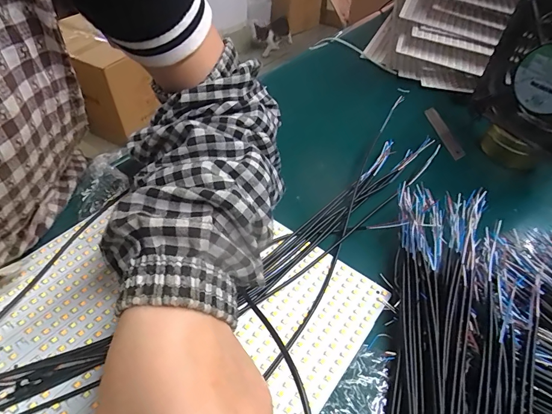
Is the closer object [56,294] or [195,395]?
[195,395]

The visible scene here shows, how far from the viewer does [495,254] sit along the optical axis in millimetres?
264

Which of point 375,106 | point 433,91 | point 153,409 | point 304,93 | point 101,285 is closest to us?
point 153,409

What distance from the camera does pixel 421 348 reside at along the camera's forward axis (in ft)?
0.745

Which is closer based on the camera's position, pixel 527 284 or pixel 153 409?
pixel 153 409

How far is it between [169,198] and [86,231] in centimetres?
13.8

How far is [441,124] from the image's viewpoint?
435 millimetres

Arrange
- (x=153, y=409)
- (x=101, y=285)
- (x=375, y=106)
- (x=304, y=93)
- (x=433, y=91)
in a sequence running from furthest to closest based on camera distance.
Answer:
1. (x=304, y=93)
2. (x=375, y=106)
3. (x=433, y=91)
4. (x=101, y=285)
5. (x=153, y=409)

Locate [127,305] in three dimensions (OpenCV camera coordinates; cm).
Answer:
(-7.1, 4.8, 17.2)

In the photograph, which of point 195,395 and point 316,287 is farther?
point 316,287

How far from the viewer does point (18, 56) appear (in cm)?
18.6

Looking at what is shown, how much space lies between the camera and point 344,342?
24.1 centimetres

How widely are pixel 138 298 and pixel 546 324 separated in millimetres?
254

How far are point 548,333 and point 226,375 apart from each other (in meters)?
0.207

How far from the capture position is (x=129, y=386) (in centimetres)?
15.1

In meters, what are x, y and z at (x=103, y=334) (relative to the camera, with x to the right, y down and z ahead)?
(-0.115, 0.085, 0.238)

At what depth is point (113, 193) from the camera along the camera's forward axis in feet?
1.058

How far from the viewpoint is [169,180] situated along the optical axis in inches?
8.89

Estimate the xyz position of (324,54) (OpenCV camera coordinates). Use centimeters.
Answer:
(8.7, -27.0, 64.8)

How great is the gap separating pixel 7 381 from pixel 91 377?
1.74 inches

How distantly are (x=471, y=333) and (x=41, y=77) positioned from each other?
30.0 centimetres

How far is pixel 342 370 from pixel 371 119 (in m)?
0.427

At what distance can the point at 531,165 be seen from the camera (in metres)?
0.364
